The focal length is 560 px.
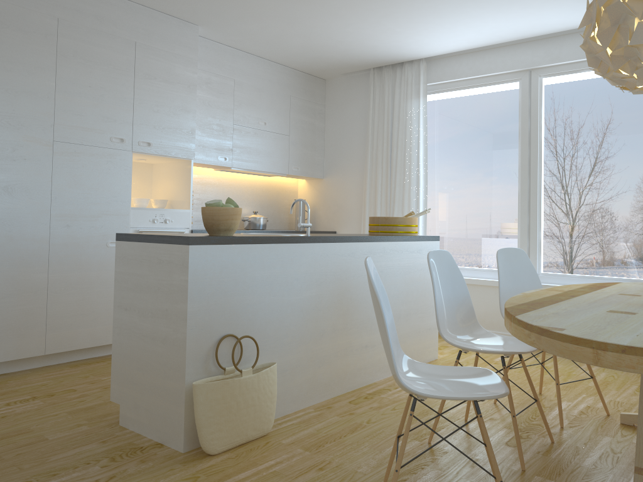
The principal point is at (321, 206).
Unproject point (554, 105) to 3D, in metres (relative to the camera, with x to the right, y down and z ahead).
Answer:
(2.06, -0.89, 4.92)

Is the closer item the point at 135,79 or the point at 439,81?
the point at 135,79

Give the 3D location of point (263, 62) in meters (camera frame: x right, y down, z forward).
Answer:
(-0.59, -1.46, 5.66)

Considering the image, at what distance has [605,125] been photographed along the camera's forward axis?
4652mm

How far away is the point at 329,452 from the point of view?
248 centimetres

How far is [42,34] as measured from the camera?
3.74 meters

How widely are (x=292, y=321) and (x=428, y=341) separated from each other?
1.58m

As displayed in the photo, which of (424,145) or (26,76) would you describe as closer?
(26,76)

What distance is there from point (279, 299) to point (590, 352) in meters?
1.73

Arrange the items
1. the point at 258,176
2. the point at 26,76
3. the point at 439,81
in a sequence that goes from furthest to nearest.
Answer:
the point at 258,176 > the point at 439,81 > the point at 26,76

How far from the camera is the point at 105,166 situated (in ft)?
13.4

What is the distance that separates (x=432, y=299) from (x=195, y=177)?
2.62 metres

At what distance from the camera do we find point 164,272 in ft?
8.45

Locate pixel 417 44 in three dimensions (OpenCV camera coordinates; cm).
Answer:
(89, -149, 515)

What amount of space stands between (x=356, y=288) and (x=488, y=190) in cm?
236

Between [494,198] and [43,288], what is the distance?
3.85 meters

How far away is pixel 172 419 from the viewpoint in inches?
98.2

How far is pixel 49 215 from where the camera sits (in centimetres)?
377

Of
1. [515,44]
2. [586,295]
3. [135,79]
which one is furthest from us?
[515,44]

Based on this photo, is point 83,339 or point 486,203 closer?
point 83,339

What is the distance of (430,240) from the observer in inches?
166

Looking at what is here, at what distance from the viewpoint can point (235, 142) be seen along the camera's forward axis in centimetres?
536

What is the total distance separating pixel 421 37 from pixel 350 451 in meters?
3.65
